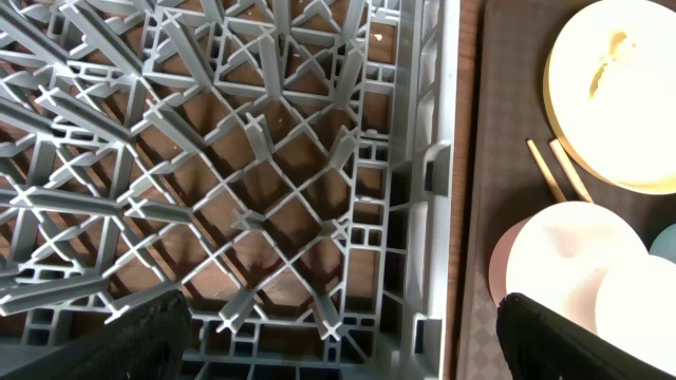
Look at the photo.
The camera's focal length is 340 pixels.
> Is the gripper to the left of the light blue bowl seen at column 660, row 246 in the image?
Yes
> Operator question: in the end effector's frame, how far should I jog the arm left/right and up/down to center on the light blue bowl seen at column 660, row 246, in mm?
right by 290 / down by 109
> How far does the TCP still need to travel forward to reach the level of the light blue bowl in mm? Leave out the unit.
184
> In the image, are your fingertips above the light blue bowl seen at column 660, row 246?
No
